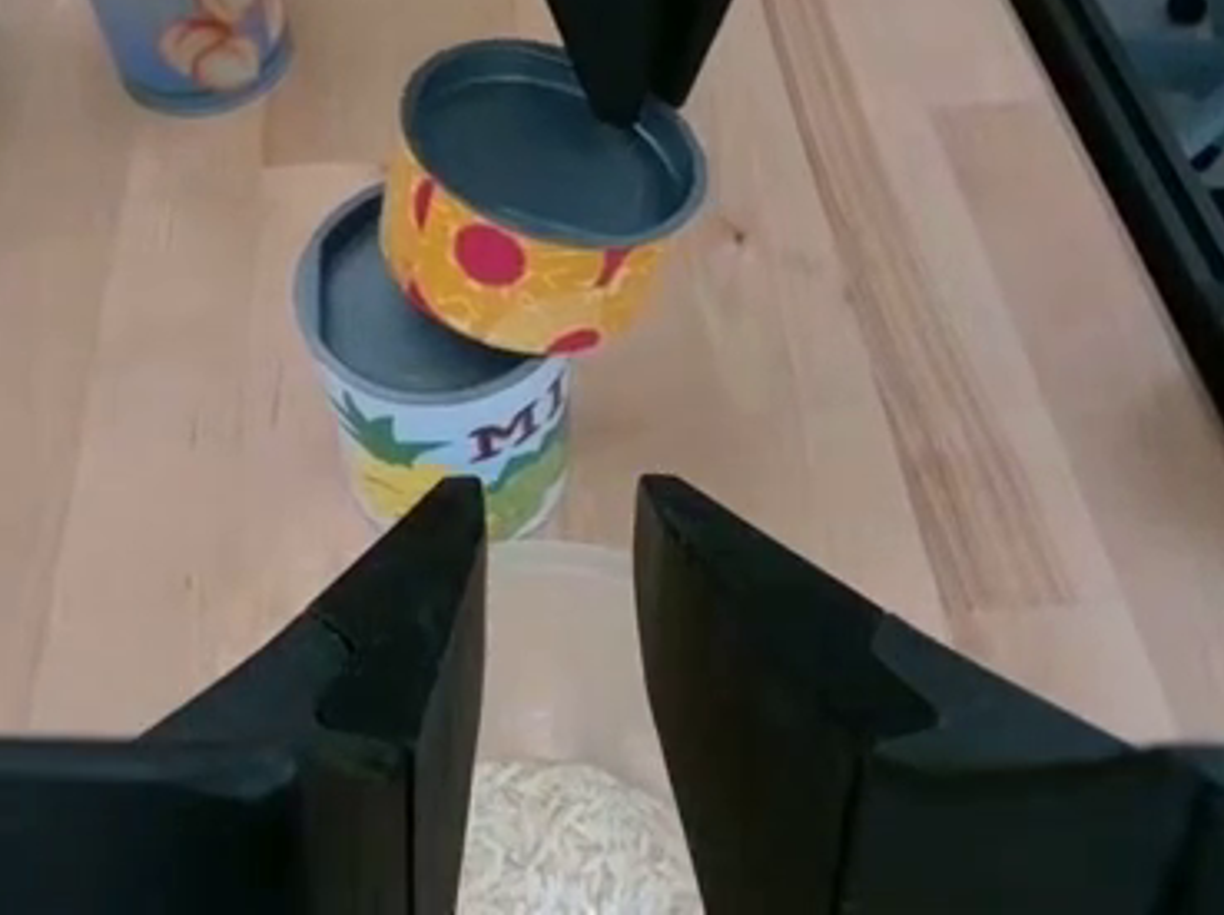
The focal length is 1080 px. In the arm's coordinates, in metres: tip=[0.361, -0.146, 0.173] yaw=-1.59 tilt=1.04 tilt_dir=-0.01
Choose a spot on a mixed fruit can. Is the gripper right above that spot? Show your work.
Mixed fruit can: at (416, 402)
Where the gripper would land: (515, 884)
Offset right in the image: about -0.020 m
Offset up in the image: about 0.076 m
Image right, in the arm's axes = (cos(yaw), sin(yaw)) = (cos(-1.59), sin(-1.59)) = (-0.019, -1.000)
Image up, in the arm's axes = (-sin(yaw), cos(yaw)) = (1.000, -0.019)
Move = offset right * image right + offset up * image up = -0.020 * (-0.019, -1.000) + 0.076 * (1.000, -0.019) = (0.076, 0.019) m
Goal = tip + move = (0.361, -0.146) + (0.076, 0.019) = (0.437, -0.127) m
Length of the move = sqrt(0.076^2 + 0.019^2) = 0.078 m
Lined up (within 0.02 m)? 0.078 >= 0.02, so no
